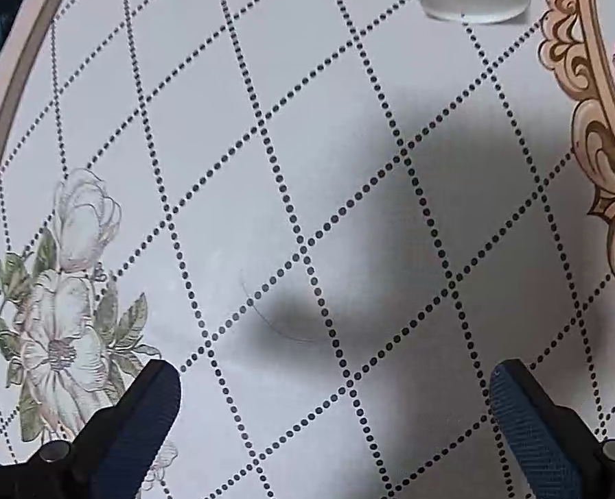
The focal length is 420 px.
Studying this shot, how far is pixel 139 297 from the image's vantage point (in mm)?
197

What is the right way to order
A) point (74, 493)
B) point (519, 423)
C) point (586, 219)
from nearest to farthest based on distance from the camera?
point (74, 493)
point (519, 423)
point (586, 219)

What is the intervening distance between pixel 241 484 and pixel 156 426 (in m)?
0.119

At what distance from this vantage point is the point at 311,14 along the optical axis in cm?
19.1

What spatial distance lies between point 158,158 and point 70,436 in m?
0.167

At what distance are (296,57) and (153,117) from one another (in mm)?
78

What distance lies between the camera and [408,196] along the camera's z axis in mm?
182

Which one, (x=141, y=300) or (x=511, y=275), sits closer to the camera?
(x=511, y=275)

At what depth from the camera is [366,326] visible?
18.2cm

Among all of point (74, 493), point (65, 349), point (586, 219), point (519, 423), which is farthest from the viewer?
point (65, 349)

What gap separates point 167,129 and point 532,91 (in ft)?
0.602

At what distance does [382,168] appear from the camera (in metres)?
0.184

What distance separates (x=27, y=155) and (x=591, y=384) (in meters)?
0.337

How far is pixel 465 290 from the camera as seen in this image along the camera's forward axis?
178 millimetres

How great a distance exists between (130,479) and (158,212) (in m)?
0.142

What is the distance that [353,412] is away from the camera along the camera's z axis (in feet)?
0.595

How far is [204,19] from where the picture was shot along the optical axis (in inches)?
7.81

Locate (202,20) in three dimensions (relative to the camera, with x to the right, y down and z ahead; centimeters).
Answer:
(-5.8, -12.3, 19.9)

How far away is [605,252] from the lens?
16.9 centimetres

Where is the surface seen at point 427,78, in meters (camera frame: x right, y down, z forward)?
(0.056, -0.082, 0.183)

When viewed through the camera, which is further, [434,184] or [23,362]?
[23,362]

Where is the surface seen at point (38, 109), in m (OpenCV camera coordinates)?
(-0.167, -0.085, 0.211)
